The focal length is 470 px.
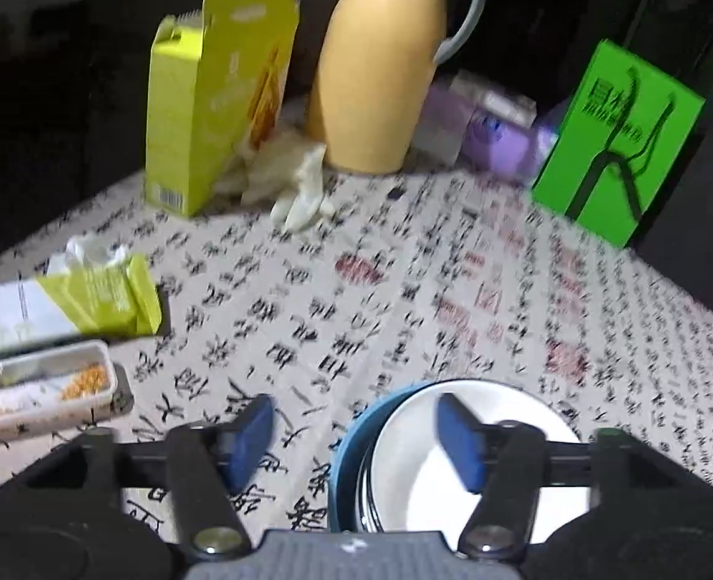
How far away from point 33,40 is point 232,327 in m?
2.238

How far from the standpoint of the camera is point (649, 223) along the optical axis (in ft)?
2.090

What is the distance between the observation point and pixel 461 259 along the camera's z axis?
0.490m

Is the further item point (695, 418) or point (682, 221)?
point (682, 221)

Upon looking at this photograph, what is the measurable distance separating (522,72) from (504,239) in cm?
403.8

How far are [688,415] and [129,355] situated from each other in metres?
0.534

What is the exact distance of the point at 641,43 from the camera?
2.359m

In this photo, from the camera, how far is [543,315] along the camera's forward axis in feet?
1.502

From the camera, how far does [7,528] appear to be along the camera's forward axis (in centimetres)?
4.9

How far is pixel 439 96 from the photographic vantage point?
25.89 inches

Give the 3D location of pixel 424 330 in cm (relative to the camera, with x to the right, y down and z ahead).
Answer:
(5.7, 3.4, 39.0)

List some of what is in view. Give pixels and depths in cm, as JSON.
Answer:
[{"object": "green-and-white snack wrapper", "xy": [60, 305], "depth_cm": 26.5}, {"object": "white bowl", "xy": [421, 473], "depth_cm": 23.8}, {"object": "blue bowl", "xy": [342, 467], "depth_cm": 19.8}, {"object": "open yellow-green carton", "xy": [209, 99], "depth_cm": 35.7}]

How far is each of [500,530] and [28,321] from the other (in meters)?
0.301

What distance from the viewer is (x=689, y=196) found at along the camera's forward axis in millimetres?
568

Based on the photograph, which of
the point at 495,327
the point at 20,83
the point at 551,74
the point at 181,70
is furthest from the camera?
the point at 551,74

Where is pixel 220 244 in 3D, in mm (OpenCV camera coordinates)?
(-121, -40, 401)

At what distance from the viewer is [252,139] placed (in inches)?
19.00

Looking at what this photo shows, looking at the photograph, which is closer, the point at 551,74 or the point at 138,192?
the point at 138,192
